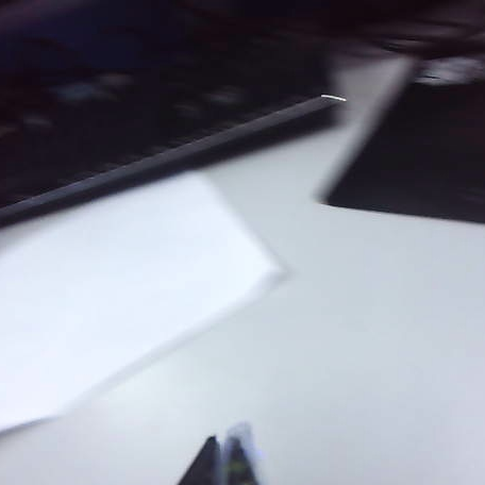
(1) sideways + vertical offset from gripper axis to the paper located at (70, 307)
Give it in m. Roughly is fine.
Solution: It's 0.13 m to the left and 0.13 m down in the gripper's frame.
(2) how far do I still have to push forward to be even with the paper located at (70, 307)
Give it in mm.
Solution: 206 mm.
